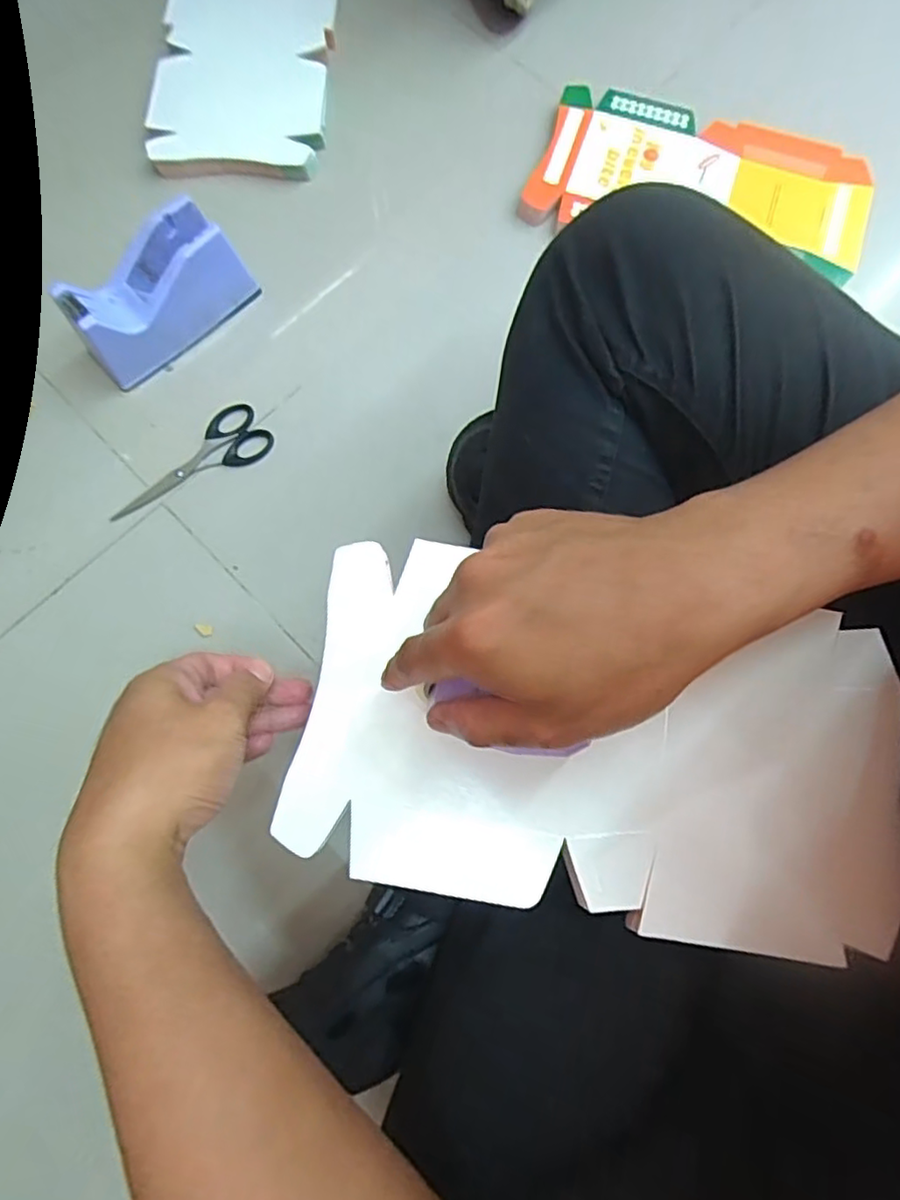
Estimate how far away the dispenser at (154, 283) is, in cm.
55.6
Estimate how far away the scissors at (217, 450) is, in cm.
55.4
